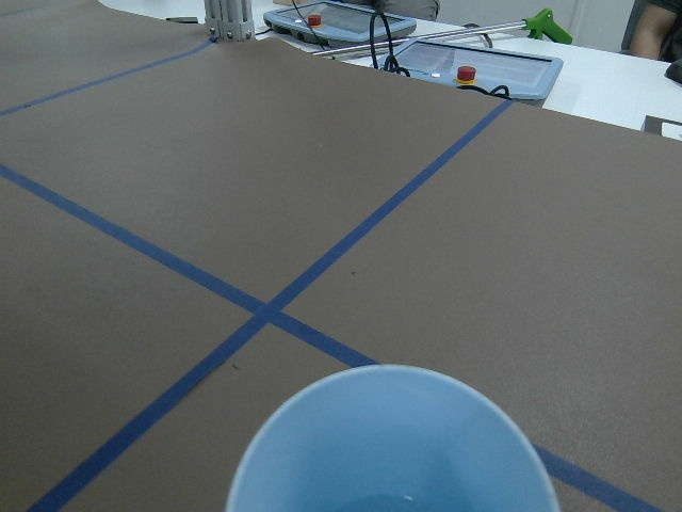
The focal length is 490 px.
Given the point at 516,370 and the point at 215,190, the farther one from the lens is the point at 215,190.
As far as I can tell, the point at 404,206 is 370 millimeters from the camera.
Looking at the point at 612,353 and the point at 458,40, the one further back is the point at 458,40.
The distance between the camera and the point at 230,358 comes out to 253 millimeters.
In camera coordinates, the point at 210,132 has a depth of 466 millimeters.
Taking depth into account, the point at 210,132 and the point at 215,190 are 108 millimeters apart.
The vector from the point at 458,40 to the point at 230,358 has a length of 1001 millimeters.
